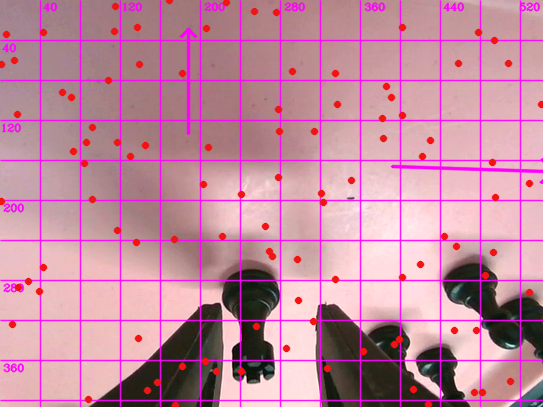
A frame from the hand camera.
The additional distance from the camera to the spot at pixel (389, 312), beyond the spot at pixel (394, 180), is 3.2 centimeters.
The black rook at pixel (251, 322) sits 9.1 centimeters from the camera.
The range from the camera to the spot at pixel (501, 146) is 8.0 centimeters.
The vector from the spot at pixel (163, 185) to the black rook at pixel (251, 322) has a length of 4.4 centimeters.
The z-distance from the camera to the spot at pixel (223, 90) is 6.8 centimeters.
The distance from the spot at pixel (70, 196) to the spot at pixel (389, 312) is 10.5 centimeters.
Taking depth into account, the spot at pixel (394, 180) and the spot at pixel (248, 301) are 5.2 centimeters apart.
